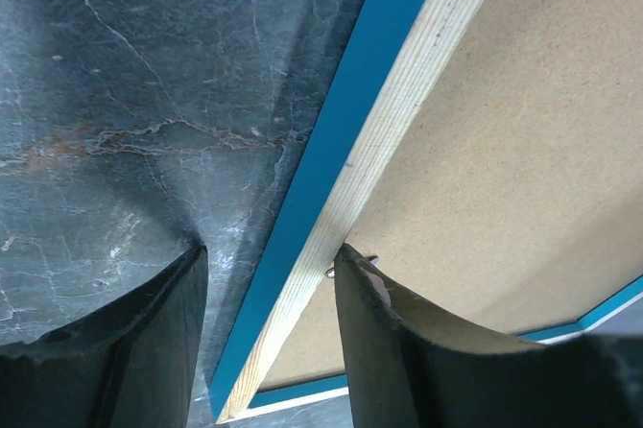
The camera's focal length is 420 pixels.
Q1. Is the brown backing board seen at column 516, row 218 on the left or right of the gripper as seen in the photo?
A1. right

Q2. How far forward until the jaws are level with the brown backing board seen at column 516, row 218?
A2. approx. 3.0 centimeters

